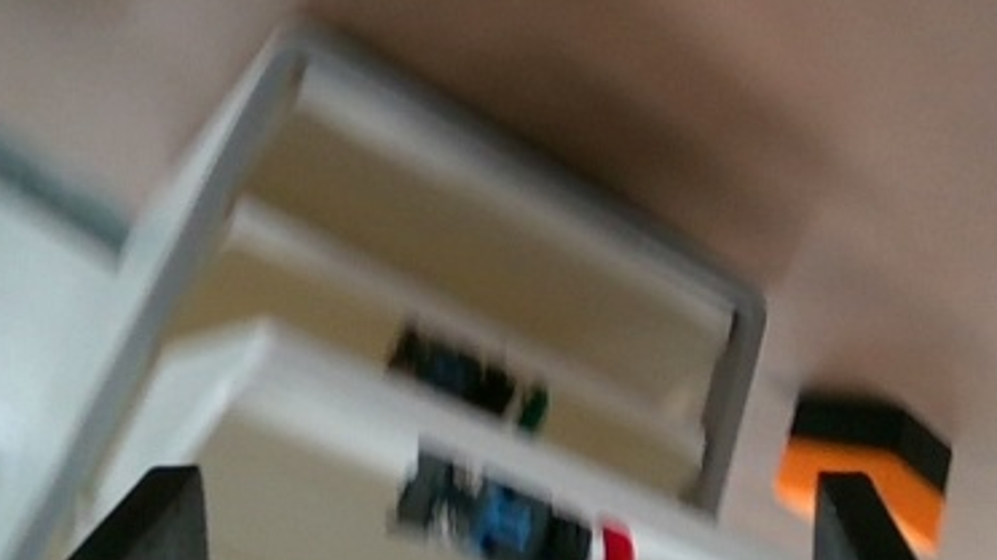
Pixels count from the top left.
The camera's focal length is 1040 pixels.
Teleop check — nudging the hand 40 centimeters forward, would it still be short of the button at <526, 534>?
No
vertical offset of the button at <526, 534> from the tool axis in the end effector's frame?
Go 8.2 centimeters down.
